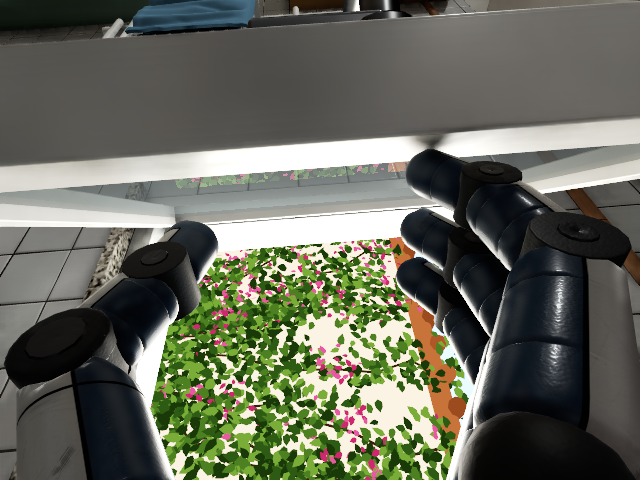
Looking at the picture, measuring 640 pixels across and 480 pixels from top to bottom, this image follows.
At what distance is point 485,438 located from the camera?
0.04 metres

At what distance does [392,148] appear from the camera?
0.12 metres

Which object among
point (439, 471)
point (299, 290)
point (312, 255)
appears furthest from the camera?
point (312, 255)

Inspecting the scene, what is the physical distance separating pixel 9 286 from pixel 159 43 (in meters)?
0.66

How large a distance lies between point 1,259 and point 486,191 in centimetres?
77.9

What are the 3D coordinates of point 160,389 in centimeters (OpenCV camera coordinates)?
(-66.6, 62.5, 146.7)

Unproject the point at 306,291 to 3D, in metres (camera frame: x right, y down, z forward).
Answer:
(-0.065, 0.248, 1.689)

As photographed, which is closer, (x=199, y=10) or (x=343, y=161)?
(x=343, y=161)

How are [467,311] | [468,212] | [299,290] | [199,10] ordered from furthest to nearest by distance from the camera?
[299,290] → [199,10] → [467,311] → [468,212]

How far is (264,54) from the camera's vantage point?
0.10 m

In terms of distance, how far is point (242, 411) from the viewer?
1377mm

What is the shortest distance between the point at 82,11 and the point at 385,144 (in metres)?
1.66

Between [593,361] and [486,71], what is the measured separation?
0.09m

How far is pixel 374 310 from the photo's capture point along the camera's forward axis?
5.678 feet

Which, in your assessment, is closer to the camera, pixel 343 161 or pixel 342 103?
pixel 342 103

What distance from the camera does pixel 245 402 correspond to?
4.652 ft

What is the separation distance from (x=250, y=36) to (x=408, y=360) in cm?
155.0

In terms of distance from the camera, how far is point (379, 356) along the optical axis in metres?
1.46

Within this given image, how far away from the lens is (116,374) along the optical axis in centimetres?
7.7

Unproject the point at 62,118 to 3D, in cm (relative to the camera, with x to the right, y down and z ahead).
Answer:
(-7.2, -3.4, 9.9)

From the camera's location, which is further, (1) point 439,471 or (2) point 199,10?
(1) point 439,471

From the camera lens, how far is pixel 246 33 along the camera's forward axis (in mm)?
99

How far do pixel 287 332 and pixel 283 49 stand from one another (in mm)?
1526
